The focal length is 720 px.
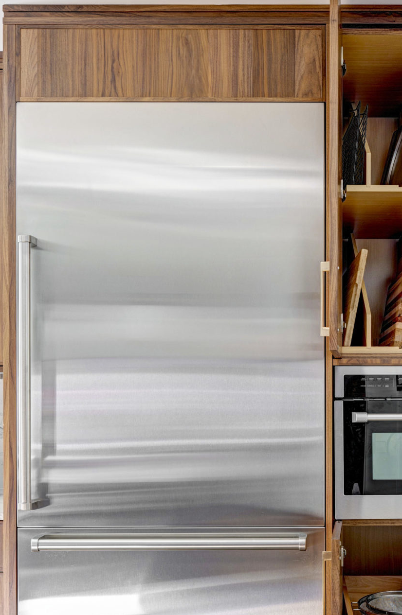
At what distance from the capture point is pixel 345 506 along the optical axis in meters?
2.01

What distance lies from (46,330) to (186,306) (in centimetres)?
40

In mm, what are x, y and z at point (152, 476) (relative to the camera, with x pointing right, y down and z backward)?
(-137, 477, -1994)

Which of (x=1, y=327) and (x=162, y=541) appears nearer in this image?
(x=162, y=541)

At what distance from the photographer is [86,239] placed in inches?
81.9

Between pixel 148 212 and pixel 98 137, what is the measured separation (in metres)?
0.25

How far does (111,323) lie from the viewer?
2047 millimetres

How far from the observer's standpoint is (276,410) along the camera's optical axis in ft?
6.56

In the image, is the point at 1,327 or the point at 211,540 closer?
the point at 211,540

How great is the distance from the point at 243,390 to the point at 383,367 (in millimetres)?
414

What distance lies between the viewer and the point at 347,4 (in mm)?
2168

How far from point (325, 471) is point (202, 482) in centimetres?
35

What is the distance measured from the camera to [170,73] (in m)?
2.14

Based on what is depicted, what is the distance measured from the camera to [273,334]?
2.02 m

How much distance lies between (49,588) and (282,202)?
1.27m

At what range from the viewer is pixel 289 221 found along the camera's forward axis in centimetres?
206

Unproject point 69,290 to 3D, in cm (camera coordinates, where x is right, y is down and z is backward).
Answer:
(-37, -4, -207)

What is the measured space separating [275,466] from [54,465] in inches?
24.5

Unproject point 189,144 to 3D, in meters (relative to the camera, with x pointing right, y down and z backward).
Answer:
(-0.03, -0.45, -2.09)

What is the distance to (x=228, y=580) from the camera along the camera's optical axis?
197 centimetres
